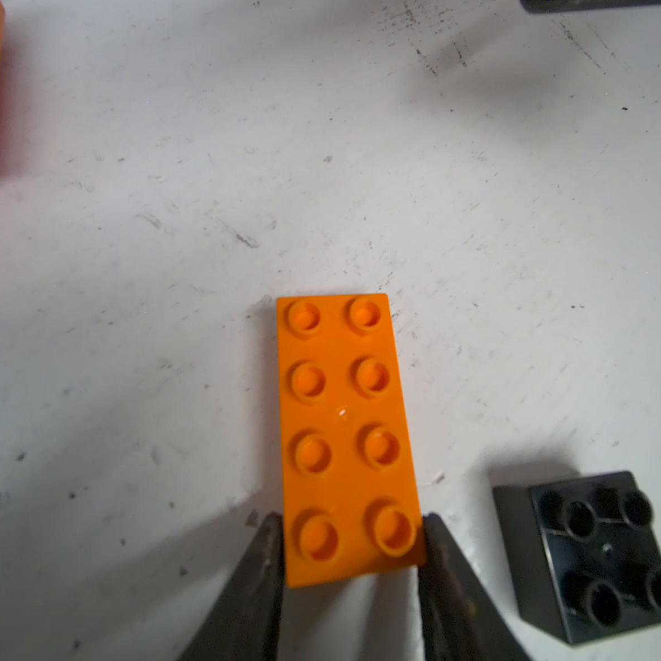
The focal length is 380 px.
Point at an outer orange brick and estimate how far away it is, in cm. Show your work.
Pixel: (354, 524)
Edge pixels: (281, 442), (408, 437)
Size in pixels = √((408 − 281)² + (442 − 437)²) = 127 px
True size ≈ 3.0 cm
Distance = focal length × true size / size in pixels = 380 × 3.0 / 127 = 9.0 cm
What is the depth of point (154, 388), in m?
0.107
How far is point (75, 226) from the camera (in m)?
0.120
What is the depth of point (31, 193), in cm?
12.2
